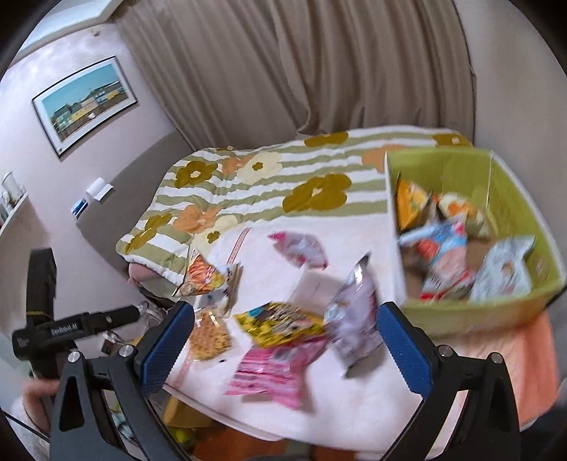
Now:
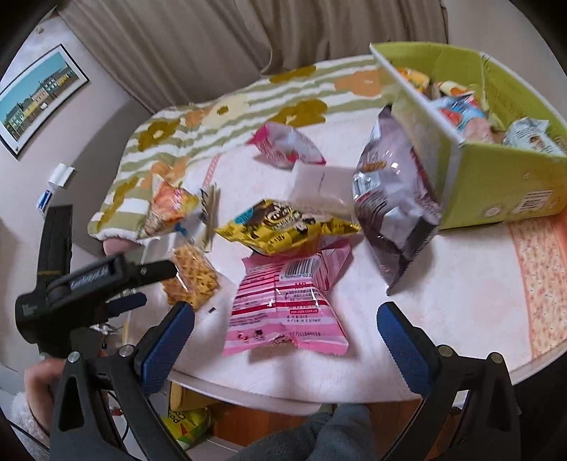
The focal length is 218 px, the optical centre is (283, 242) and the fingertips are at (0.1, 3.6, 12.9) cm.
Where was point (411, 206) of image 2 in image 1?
[352, 339]
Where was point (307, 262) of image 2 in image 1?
[289, 352]
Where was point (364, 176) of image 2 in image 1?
[335, 307]
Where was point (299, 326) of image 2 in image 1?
[275, 388]
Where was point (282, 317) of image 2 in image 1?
[266, 381]
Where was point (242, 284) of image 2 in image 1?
[246, 355]
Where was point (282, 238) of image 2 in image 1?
[274, 339]
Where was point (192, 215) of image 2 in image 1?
[218, 290]
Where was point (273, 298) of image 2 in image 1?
[263, 369]
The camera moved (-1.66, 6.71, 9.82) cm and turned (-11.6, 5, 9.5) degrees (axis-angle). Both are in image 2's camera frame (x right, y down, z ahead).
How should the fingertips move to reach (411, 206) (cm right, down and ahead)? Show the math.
Match in image 1: (352, 339)
Lens distortion: too large to triangulate
Depth ~ 11.4 cm
Right of the camera ~ 7.8 cm
Down from the camera ~ -2.2 cm
From the fingertips = (right, down, depth) - fingertips = (7.8, -2.2, 11.4) - (0.1, 3.6, 12.9) = (7.7, -5.8, -1.5) cm
Would the fingertips close on that exact spot? no
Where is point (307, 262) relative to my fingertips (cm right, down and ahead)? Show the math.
Match in image 1: (289, 352)
Lens distortion: too large to triangulate
Depth ~ 17.2 cm
Right of the camera = (x - centre x) * depth / focal length = (307 - 283) * 17.2 / 218 = 1.9 cm
Down from the camera = (y - centre y) * depth / focal length = (262 - 242) * 17.2 / 218 = 1.6 cm
From the fingertips = (right, down, depth) - fingertips = (1.9, 1.6, 17.2) - (0.1, 3.6, 12.9) = (1.8, -2.0, 4.3) cm
Would the fingertips close on that exact spot? no
